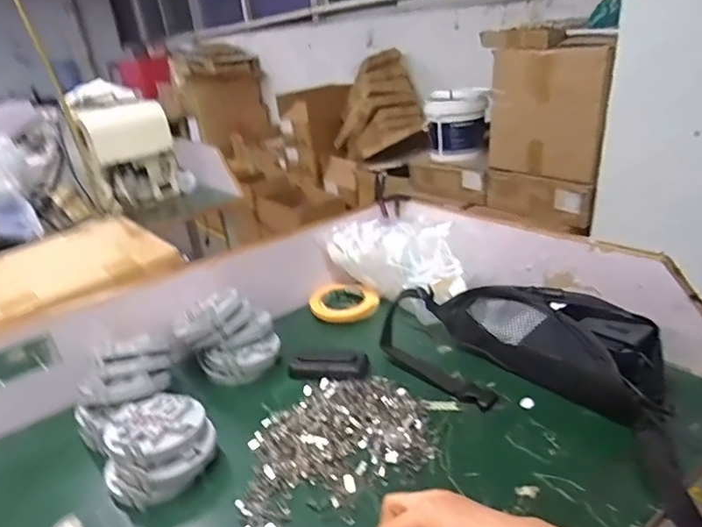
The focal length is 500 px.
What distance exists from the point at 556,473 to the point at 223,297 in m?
0.463

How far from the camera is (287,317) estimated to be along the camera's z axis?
2.619 ft

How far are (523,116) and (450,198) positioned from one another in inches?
16.56

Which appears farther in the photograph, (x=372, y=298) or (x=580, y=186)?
(x=580, y=186)

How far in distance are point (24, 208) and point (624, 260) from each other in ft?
4.380

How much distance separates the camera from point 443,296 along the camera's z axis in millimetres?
782

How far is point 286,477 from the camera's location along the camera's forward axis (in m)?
0.509

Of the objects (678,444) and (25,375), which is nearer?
(678,444)

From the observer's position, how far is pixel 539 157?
1600mm

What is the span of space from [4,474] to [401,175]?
171.7 centimetres

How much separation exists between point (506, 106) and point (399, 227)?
39.93 inches

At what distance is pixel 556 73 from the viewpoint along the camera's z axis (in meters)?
1.428

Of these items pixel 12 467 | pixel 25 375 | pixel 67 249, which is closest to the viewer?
pixel 12 467

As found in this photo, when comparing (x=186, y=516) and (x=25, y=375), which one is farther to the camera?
(x=25, y=375)

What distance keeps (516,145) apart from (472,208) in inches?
11.11

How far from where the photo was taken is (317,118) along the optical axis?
2.583 metres

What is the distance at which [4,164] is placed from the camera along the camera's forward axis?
1288 mm

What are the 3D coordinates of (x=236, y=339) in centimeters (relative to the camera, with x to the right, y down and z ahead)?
(-15.8, 10.6, 68.1)

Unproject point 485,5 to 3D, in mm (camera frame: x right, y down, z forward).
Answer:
(558, -1059, 2169)

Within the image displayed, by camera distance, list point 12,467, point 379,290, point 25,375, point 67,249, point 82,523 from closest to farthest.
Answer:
point 82,523 → point 12,467 → point 25,375 → point 379,290 → point 67,249

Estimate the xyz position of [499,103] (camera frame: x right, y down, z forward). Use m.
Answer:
(0.465, -0.499, 1.626)

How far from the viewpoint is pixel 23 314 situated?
2.271ft

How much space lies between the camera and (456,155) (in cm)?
181.0
